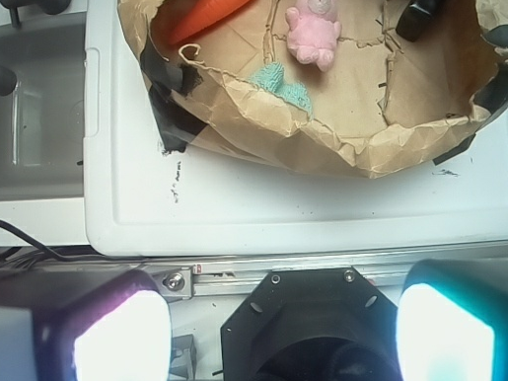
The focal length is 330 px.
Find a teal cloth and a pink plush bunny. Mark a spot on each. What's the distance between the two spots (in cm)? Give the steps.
Teal cloth: pixel (268, 77), depth ≈ 26.3 cm
Pink plush bunny: pixel (312, 20), depth ≈ 26.0 cm
Gap across the image ≈ 5.8 cm
Depth gap = 26.3 - 26.0 = 0.3 cm
Distance = √(gap across the image² + depth gap²) = √(5.8² + 0.3²) = 5.8 cm
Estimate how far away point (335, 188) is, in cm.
27.9
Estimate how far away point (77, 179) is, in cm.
29.6
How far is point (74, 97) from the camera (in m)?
0.322
